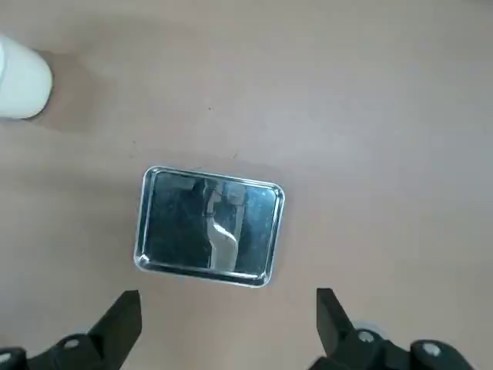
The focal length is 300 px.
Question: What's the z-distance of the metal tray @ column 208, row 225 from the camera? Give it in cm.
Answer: 57.5

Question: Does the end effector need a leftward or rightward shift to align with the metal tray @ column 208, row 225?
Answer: left

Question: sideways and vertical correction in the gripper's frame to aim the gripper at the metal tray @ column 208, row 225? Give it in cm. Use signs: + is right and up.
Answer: (-6.8, -6.9)

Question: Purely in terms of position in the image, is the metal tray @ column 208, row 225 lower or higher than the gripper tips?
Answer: higher

